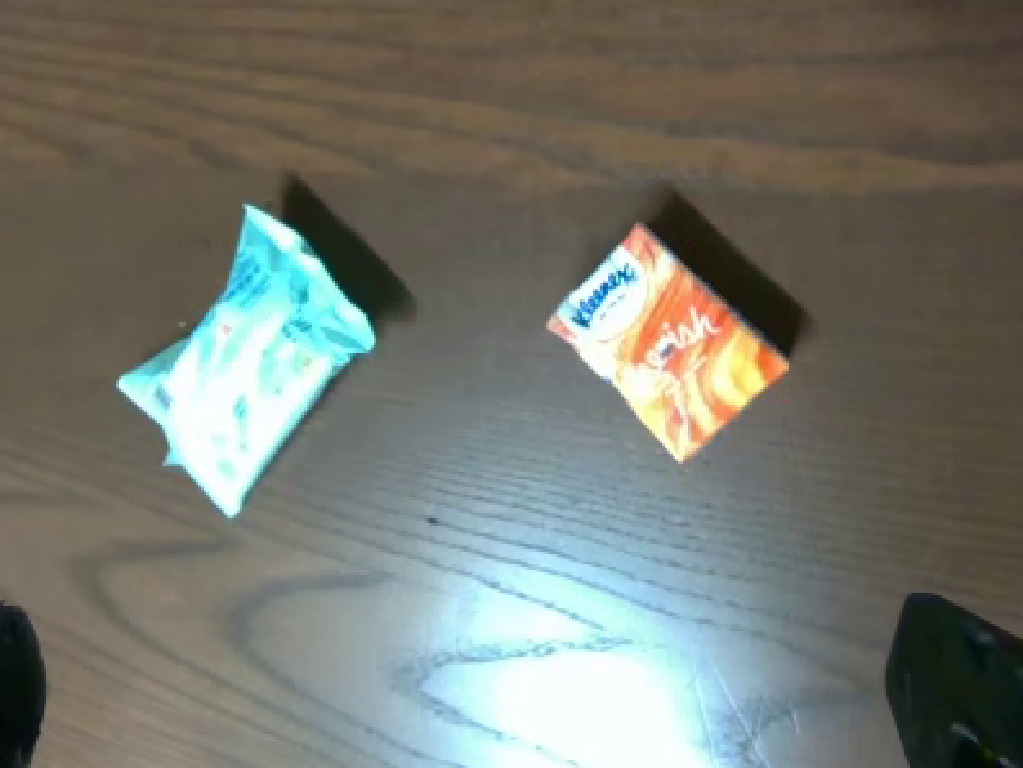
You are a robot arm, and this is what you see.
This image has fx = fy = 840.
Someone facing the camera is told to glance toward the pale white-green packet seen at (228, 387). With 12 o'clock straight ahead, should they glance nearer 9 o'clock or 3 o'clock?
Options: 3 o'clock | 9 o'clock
3 o'clock
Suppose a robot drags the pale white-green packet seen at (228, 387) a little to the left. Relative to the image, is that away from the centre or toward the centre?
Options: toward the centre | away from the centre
away from the centre
